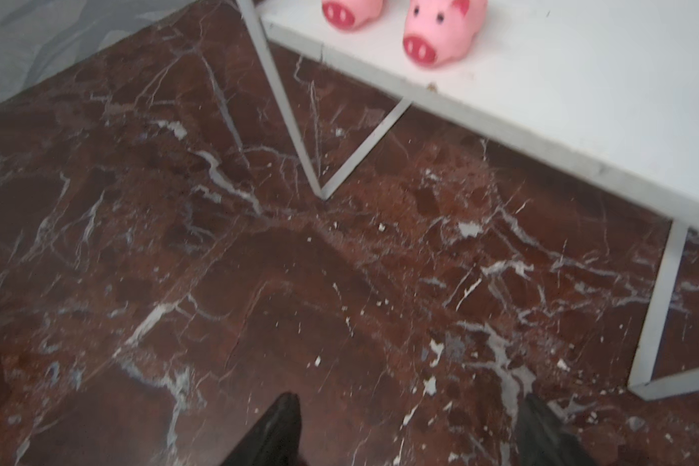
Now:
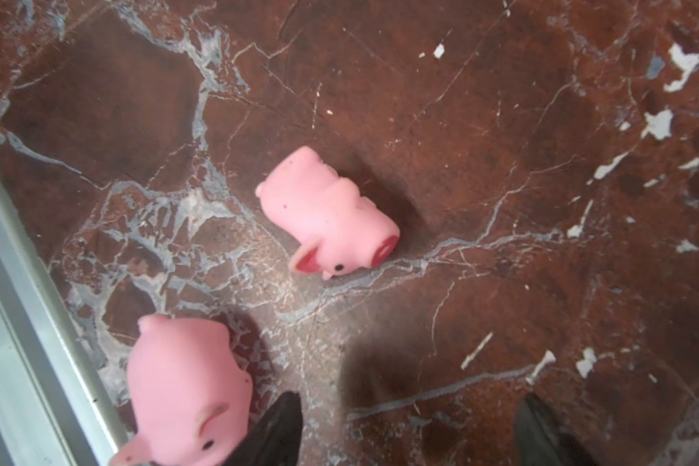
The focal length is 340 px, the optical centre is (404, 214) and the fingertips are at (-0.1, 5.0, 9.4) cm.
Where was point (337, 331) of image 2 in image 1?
out of view
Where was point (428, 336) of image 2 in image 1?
out of view
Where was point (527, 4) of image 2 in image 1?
[361, 328]
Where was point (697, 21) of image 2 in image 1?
[440, 326]
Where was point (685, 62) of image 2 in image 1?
[437, 349]
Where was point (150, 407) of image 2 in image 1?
out of view
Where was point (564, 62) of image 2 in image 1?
[381, 358]
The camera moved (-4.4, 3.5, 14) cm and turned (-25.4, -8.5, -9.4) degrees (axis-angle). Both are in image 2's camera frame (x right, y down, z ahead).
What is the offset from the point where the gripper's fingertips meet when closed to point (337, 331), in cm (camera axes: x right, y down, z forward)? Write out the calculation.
In image 1: out of view, so can't triangulate
Depth by eye ≈ 12.4 cm
Right of the camera ≈ -2.4 cm
Down from the camera ≈ 4.0 cm
Offset = (right, down, depth) − fingertips = (-2.4, 4.0, 12.4) − (-0.1, 5.0, 9.4) = (-2.3, -1.0, 3.0) cm
Between the fingers? no
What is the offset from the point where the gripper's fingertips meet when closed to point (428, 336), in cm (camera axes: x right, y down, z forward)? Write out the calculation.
In image 1: out of view, so can't triangulate
Depth by eye ≈ 11.9 cm
Right of the camera ≈ 0.9 cm
Down from the camera ≈ 4.0 cm
Offset = (right, down, depth) − fingertips = (0.9, 4.0, 11.9) − (-0.1, 5.0, 9.4) = (1.0, -1.0, 2.5) cm
Between the fingers? no
